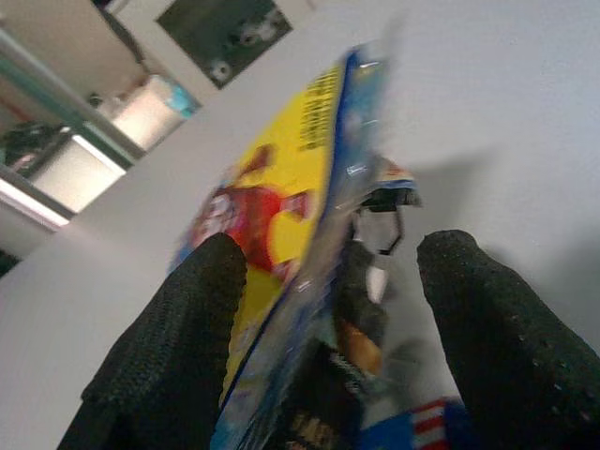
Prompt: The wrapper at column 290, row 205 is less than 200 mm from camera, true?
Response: Yes

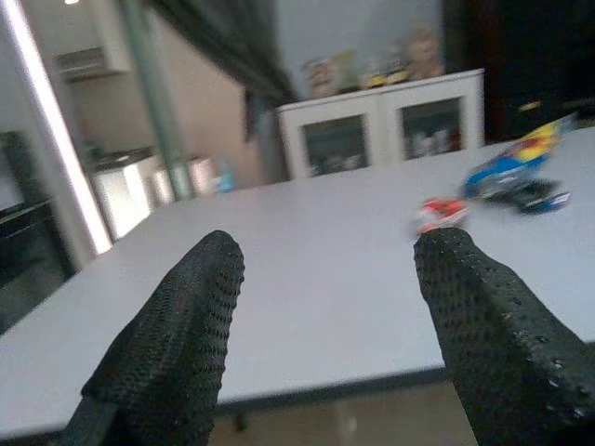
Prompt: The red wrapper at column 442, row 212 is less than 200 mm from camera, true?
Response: No

